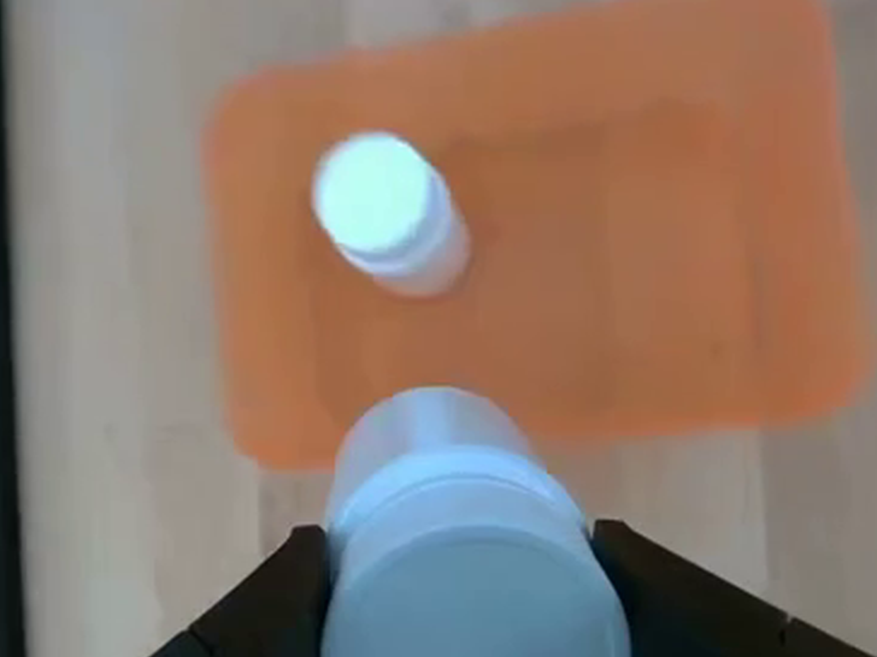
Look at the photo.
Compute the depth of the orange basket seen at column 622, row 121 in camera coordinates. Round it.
around 27 cm

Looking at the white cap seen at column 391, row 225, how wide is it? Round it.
around 4 cm

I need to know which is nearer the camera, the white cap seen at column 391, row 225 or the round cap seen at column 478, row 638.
the round cap

